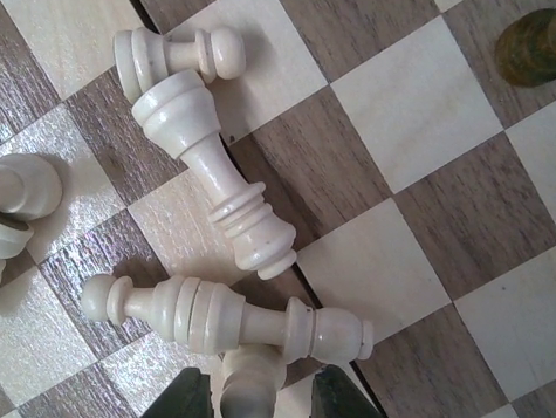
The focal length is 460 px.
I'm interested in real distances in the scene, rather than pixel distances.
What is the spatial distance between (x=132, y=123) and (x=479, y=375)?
0.351 ft

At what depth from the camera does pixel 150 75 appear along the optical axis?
97mm

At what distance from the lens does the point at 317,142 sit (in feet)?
0.365

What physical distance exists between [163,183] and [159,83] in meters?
0.027

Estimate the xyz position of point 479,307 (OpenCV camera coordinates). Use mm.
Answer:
(50, 24, 114)

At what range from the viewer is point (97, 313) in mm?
105

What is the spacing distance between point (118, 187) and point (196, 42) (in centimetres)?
4.0

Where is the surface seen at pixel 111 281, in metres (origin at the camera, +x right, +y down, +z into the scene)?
(-0.040, 0.017, 0.107)

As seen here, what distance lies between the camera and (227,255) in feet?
0.376

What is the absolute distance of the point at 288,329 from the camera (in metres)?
0.102

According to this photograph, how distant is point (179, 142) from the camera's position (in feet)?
0.320

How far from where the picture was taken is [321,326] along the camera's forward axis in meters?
0.104

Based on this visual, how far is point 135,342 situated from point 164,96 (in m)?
0.065

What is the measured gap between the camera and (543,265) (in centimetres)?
11.3

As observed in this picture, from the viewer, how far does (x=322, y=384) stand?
0.083m

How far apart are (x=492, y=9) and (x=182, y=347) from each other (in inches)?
4.35

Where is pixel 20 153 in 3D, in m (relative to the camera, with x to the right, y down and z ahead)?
(-0.064, -0.014, 0.111)

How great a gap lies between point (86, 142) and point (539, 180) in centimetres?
11.0
